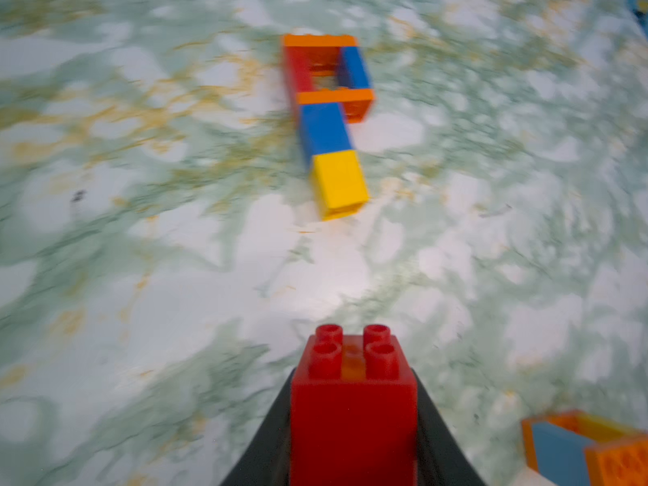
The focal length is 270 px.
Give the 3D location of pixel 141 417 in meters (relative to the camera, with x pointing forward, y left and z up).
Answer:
(0.172, 0.103, -0.093)

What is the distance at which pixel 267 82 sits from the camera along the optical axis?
0.23m

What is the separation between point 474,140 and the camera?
266 millimetres

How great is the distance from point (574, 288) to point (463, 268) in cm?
13.1

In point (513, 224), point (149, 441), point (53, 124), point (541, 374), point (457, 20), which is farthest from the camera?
point (457, 20)

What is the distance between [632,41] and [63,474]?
80.1 cm

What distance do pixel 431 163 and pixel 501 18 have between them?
0.24m

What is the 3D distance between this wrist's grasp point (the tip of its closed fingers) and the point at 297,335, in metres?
0.10

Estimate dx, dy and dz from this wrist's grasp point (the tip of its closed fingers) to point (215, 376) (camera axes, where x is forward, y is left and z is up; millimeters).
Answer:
(85, 76, -32)

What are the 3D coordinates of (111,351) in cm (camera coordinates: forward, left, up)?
(17.5, 12.4, -5.9)

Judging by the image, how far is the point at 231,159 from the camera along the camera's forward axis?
211 mm

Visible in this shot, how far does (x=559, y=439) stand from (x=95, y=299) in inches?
12.82

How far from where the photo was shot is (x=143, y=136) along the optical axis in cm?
20.2

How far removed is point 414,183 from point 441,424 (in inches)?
8.00

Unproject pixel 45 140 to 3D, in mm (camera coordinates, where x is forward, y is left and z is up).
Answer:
(190, 179, 63)

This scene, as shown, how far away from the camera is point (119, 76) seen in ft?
0.68

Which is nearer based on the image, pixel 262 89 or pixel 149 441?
pixel 149 441

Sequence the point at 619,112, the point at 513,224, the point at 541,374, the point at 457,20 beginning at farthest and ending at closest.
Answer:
the point at 619,112 > the point at 457,20 > the point at 513,224 > the point at 541,374

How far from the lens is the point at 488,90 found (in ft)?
0.94

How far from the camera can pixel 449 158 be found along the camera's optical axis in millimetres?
255

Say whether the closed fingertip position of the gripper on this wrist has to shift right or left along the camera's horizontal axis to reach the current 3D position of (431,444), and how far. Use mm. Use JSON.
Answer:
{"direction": "right", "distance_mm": 17}

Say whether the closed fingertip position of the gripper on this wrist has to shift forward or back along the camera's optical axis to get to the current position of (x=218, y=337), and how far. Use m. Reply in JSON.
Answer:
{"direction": "forward", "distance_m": 0.090}

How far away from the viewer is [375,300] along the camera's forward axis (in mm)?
212

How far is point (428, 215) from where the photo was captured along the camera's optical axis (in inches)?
9.33

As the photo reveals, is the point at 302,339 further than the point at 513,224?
No

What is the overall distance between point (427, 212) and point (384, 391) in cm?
19.6
